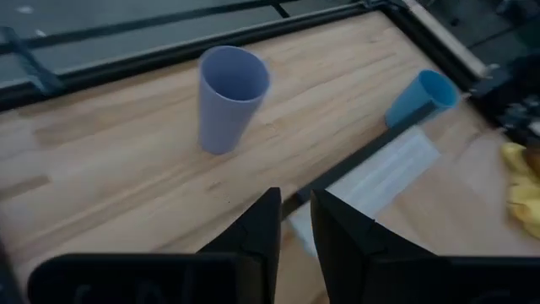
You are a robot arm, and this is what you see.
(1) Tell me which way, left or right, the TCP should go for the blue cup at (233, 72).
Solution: left
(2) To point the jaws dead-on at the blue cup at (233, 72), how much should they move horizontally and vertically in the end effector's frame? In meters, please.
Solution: left 0.057 meters; up 0.037 meters
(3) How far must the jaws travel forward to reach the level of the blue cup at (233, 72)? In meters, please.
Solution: approx. 0.240 meters
